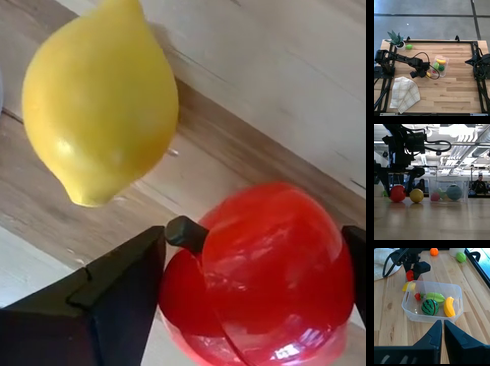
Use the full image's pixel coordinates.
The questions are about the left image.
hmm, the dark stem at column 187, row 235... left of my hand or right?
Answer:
left
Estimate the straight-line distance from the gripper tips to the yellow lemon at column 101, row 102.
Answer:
6.4 centimetres
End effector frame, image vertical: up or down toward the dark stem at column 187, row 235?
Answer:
up
